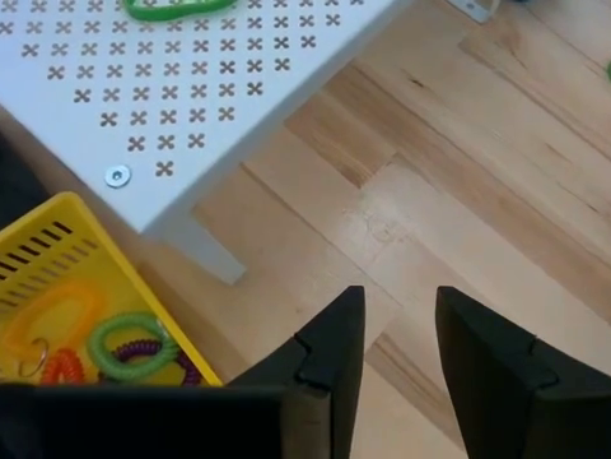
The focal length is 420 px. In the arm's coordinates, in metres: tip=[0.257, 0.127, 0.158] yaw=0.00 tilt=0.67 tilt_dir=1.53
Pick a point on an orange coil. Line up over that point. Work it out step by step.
Orange coil: pixel (63, 370)
Spot straight below the gripper: (369, 341)
Error right in the image ≈ -0.176 m
Error up in the image ≈ -0.019 m
Image right, in the arm's axes = (cos(yaw), sin(yaw)) = (cos(0.00), sin(0.00)) = (1.000, 0.000)
Image up, in the arm's axes = (-sin(yaw), cos(yaw)) = (0.000, 1.000)
Move = error right * image right + error up * image up = -0.176 * (1.000, 0.000) + (-0.019) * (0.000, 1.000) = (-0.176, -0.019) m
Target = tip + move = (0.257, 0.127) + (-0.176, -0.019) = (0.081, 0.108) m
Distance to move = sqrt((-0.176)^2 + (-0.019)^2) = 0.177 m
Lined up before the move (within 0.02 m)? 0.177 >= 0.02, so no
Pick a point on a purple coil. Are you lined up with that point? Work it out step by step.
Purple coil: pixel (141, 348)
Spot straight below the gripper: (369, 341)
Error right in the image ≈ -0.143 m
Error up in the image ≈ -0.006 m
Image right, in the arm's axes = (cos(yaw), sin(yaw)) = (cos(0.00), sin(0.00)) = (1.000, 0.000)
Image up, in the arm's axes = (-sin(yaw), cos(yaw)) = (0.000, 1.000)
Move = error right * image right + error up * image up = -0.143 * (1.000, 0.000) + (-0.006) * (0.000, 1.000) = (-0.143, -0.006) m
Target = tip + move = (0.257, 0.127) + (-0.143, -0.006) = (0.114, 0.121) m
Distance to move = sqrt((-0.143)^2 + (-0.006)^2) = 0.143 m
Lined up (within 0.02 m)? 0.143 >= 0.02, so no
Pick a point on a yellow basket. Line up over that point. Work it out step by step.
Yellow basket: pixel (54, 249)
Spot straight below the gripper: (369, 341)
Error right in the image ≈ -0.196 m
Error up in the image ≈ 0.052 m
Image right, in the arm's axes = (cos(yaw), sin(yaw)) = (cos(0.00), sin(0.00)) = (1.000, 0.000)
Image up, in the arm's axes = (-sin(yaw), cos(yaw)) = (0.000, 1.000)
Move = error right * image right + error up * image up = -0.196 * (1.000, 0.000) + 0.052 * (0.000, 1.000) = (-0.196, 0.052) m
Target = tip + move = (0.257, 0.127) + (-0.196, 0.052) = (0.061, 0.179) m
Distance to move = sqrt((-0.196)^2 + 0.052^2) = 0.203 m
Lined up before the move (within 0.02 m)? 0.203 >= 0.02, so no
